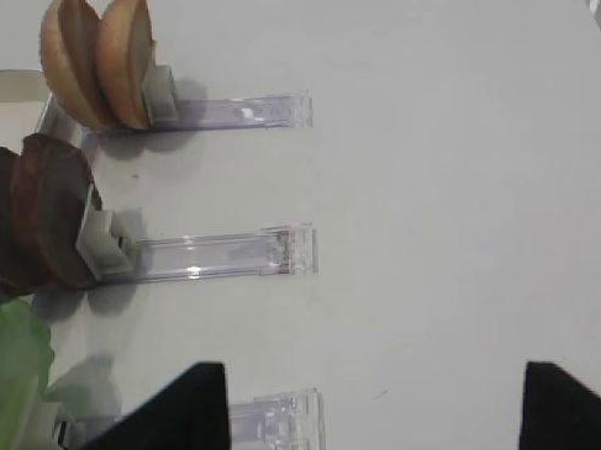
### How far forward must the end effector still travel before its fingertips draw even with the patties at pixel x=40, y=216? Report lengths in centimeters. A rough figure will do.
18

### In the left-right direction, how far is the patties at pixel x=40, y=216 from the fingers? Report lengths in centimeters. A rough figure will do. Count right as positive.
-16

